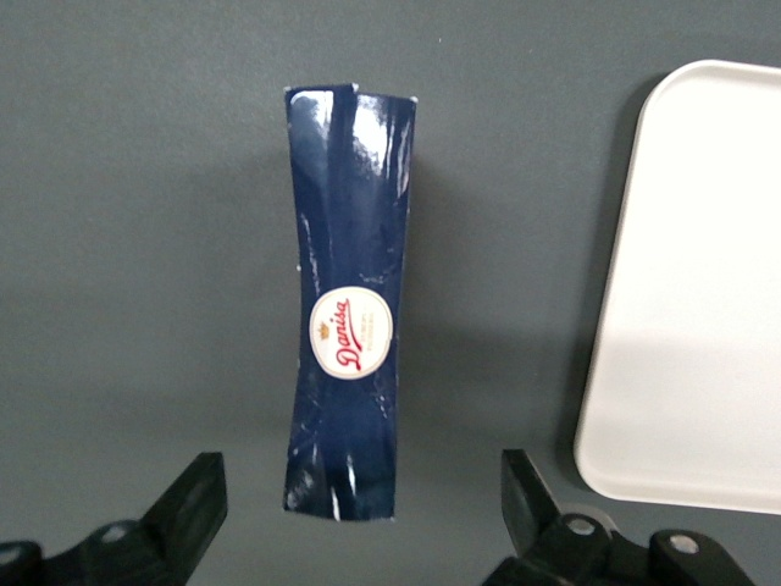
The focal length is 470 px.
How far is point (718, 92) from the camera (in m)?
0.248
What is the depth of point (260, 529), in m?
0.302
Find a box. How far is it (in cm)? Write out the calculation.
Location: (350, 307)
Edges: (348, 519), (350, 86)
Size in the image = sqrt((350 - 348)**2 + (519 - 86)**2) = 433 px
True size ~ 13.5 cm
Distance = focal length * true size / size in the image = 470 * 13.5 / 433 = 14.7 cm
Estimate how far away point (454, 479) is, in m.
0.300
